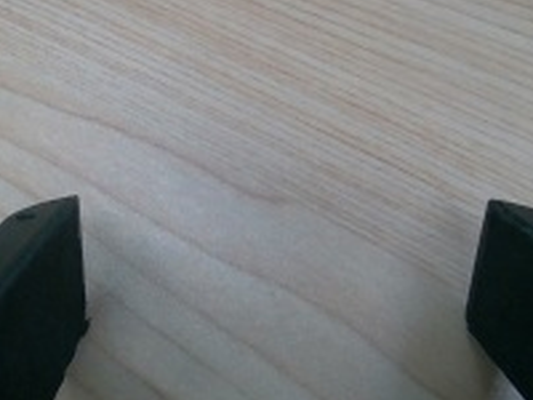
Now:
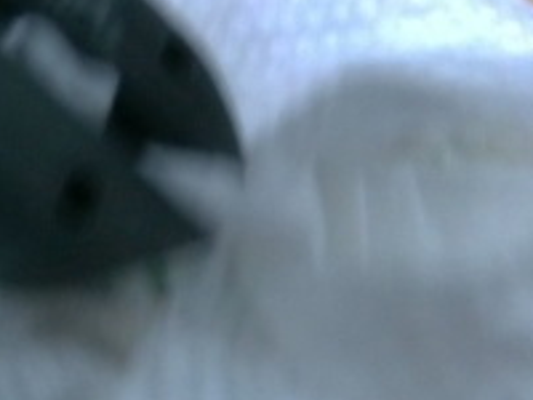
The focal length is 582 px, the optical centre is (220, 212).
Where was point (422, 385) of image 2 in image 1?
out of view
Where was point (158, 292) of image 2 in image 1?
out of view
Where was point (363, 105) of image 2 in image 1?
out of view
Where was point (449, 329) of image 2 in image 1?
out of view
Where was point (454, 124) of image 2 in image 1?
out of view
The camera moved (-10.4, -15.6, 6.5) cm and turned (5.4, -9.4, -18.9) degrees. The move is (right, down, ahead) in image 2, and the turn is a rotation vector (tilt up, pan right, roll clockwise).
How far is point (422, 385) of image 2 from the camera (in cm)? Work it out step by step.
In image 1: out of view, so can't triangulate
Estimated depth ≈ 5.5 cm
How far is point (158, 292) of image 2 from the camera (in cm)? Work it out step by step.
In image 1: out of view, so can't triangulate
Estimated depth ≈ 5.8 cm
